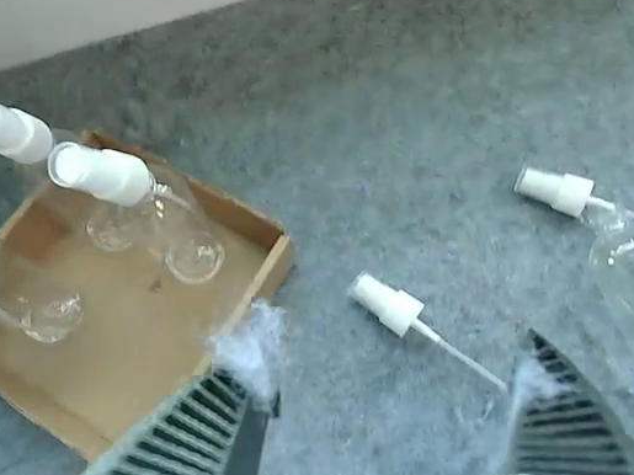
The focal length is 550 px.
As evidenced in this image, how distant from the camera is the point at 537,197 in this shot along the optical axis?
0.35 metres

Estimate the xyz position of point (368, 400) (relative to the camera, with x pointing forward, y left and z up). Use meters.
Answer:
(0.316, -0.030, -0.093)

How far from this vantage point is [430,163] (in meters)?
0.37

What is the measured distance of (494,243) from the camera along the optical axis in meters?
0.34

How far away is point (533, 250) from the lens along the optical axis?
0.34m

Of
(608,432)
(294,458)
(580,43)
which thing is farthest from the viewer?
(580,43)

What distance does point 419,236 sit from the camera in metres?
0.35

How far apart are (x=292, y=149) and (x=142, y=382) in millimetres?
180

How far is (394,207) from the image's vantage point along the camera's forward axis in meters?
0.36

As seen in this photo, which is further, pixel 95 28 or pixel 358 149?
pixel 95 28

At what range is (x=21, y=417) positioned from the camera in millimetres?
334

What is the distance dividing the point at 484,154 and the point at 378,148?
0.225 feet

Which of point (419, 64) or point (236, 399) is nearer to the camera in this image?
point (236, 399)

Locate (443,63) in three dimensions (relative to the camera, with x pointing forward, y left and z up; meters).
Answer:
(0.397, -0.089, 0.122)

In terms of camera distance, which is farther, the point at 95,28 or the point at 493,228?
the point at 95,28

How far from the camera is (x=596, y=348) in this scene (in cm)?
31.3

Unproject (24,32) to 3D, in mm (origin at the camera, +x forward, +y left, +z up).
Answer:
(414, 216, 151)

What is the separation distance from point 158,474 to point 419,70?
0.36 meters

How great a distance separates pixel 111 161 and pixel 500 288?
22.7 centimetres

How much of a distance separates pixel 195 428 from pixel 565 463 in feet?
0.20

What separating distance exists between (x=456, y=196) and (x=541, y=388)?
26.5 centimetres

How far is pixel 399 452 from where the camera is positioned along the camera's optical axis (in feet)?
1.00

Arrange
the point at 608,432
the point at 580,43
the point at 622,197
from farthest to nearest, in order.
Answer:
the point at 580,43, the point at 622,197, the point at 608,432
